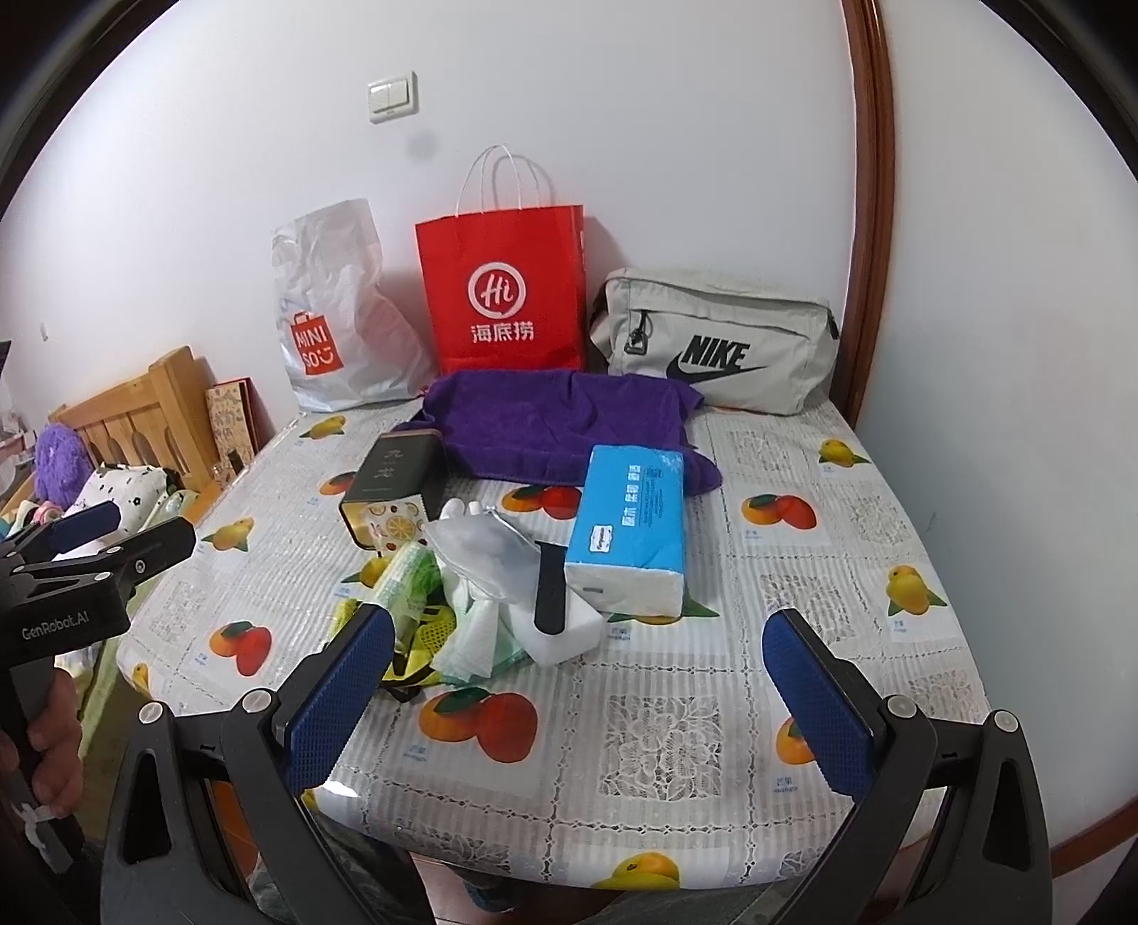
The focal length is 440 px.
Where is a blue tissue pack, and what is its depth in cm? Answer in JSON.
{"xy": [626, 547], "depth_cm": 31.6}
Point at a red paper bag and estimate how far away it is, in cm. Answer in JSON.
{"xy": [503, 274], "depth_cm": 56.2}
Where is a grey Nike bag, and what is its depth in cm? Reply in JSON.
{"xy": [752, 345], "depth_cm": 55.0}
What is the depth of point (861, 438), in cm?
70.9
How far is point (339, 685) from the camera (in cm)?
7.4
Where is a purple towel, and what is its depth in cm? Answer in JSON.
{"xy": [531, 428], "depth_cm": 55.1}
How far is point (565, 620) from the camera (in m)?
0.288
